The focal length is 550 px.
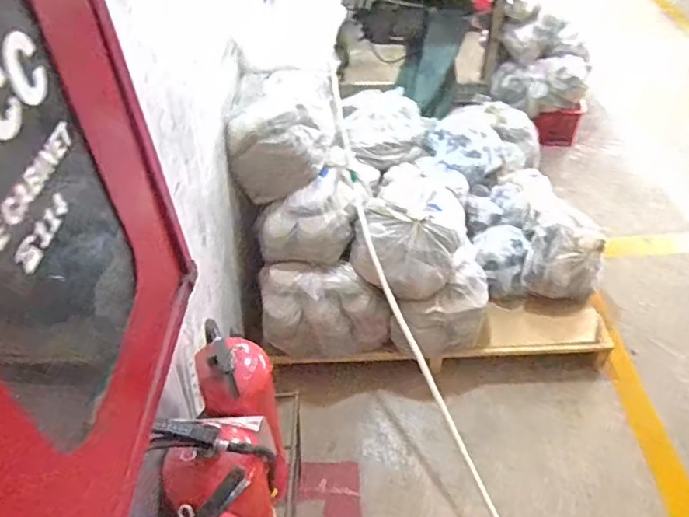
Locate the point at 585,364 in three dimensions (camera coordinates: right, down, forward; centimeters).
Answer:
(80.0, 35.0, 179.0)

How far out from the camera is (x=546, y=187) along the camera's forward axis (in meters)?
2.197

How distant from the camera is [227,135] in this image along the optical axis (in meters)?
1.654

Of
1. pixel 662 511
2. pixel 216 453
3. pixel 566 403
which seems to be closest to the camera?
pixel 216 453

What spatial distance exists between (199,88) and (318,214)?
0.472 meters

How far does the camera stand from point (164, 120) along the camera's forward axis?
1.174 meters

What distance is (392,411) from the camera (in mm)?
1705

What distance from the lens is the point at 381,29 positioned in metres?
2.684

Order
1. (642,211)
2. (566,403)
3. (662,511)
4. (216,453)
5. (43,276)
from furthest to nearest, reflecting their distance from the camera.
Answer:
1. (642,211)
2. (566,403)
3. (662,511)
4. (216,453)
5. (43,276)

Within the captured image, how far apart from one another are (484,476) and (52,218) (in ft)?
4.858

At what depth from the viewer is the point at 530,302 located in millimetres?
1884

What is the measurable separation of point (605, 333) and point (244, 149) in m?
1.299

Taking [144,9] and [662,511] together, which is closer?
[144,9]

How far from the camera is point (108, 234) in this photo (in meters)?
0.454

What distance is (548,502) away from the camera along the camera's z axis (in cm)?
148.8

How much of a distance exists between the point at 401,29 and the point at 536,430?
6.307 feet

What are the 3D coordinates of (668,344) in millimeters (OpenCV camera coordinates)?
(1172, 312, 1935)

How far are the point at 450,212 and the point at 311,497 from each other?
3.015 ft

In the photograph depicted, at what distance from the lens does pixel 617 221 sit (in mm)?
2459

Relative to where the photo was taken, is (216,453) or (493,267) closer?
(216,453)

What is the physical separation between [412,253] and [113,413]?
1221mm

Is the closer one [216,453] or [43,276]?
[43,276]

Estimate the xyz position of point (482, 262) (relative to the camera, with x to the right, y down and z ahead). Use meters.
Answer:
(0.462, 0.013, 1.819)
